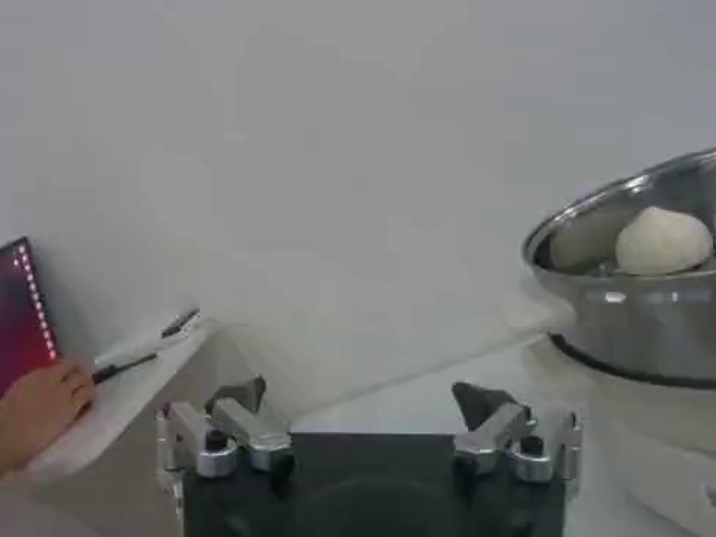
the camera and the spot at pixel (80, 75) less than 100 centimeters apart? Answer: Yes
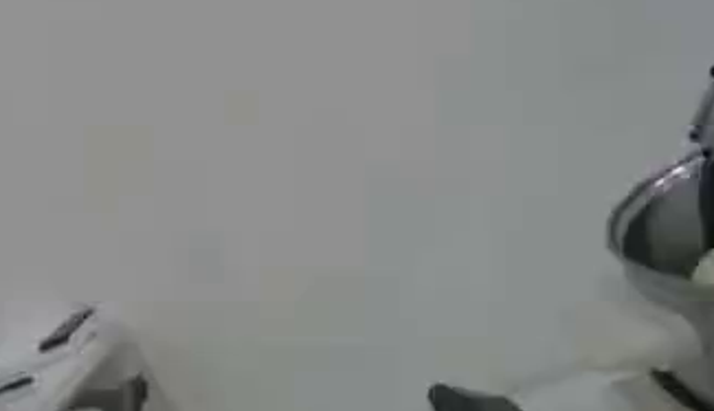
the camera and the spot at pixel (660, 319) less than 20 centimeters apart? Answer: No
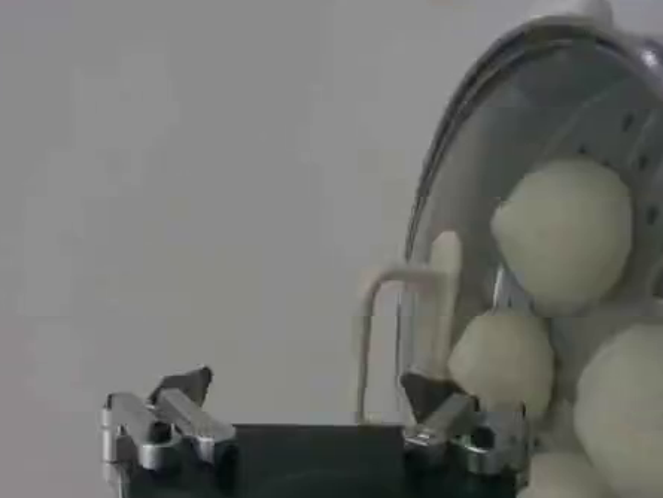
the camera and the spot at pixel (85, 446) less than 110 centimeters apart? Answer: Yes
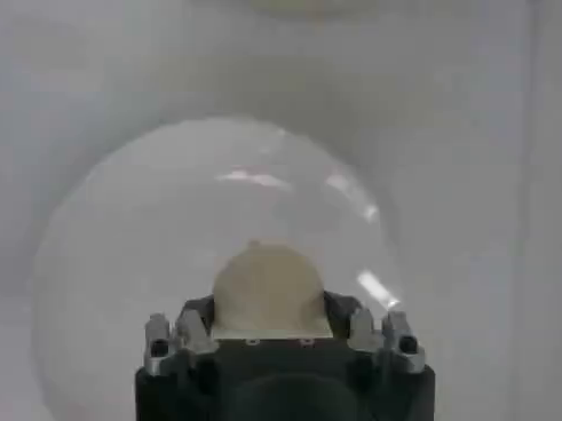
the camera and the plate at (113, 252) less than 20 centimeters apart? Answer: No
